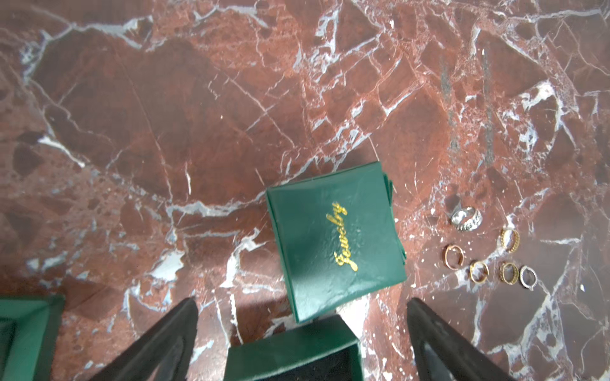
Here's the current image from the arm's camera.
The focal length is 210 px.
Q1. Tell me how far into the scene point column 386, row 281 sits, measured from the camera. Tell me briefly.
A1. 153 mm or so.

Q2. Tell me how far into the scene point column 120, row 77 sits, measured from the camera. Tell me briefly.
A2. 140 mm or so.

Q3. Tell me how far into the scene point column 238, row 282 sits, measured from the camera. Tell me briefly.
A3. 150 mm or so.

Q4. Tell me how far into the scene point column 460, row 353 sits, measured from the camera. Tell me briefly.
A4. 65 mm or so.

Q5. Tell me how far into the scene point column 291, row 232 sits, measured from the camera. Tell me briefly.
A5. 139 mm or so.

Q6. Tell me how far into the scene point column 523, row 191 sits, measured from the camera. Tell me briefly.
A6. 214 mm or so.

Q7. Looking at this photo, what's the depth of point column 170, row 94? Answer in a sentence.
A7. I'd estimate 146 mm.

